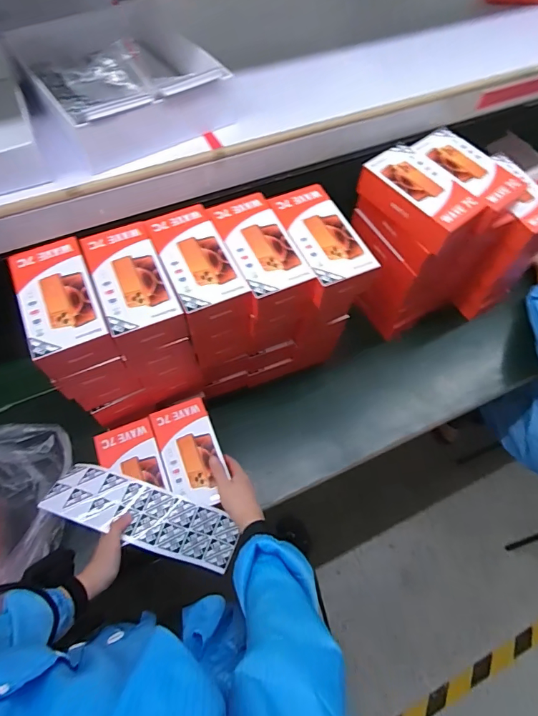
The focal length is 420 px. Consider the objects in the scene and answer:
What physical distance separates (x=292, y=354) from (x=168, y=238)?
336mm

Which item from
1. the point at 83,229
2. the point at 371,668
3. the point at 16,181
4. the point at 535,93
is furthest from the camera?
the point at 371,668

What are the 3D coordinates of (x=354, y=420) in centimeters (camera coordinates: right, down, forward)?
(17.1, 12.5, 84.2)

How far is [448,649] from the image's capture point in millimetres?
1272

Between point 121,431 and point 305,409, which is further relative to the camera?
point 305,409

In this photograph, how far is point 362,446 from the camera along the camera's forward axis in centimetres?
82.3

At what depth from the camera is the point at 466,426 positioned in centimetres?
160.6

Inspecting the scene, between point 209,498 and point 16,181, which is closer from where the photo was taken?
point 16,181

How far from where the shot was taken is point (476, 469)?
154.9 cm

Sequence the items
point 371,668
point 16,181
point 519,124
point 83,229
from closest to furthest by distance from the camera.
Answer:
point 16,181 → point 83,229 → point 371,668 → point 519,124

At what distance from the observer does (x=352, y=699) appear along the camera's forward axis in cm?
119.8

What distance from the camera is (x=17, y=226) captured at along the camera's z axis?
55.5 cm

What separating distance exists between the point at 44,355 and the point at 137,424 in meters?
0.23

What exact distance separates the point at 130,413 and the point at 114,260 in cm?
25.8

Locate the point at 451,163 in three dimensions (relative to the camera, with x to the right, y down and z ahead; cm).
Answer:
(30.2, -32.3, 69.9)

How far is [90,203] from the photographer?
1.878ft

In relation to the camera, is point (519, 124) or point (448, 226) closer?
point (448, 226)

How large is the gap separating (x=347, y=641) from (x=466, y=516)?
0.62 meters

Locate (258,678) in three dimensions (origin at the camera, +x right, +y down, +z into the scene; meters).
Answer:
(-0.009, 0.263, 0.346)

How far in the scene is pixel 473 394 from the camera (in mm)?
845

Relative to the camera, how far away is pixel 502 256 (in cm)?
78.6

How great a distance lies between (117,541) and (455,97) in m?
0.90

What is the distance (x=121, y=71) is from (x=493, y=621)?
5.496ft
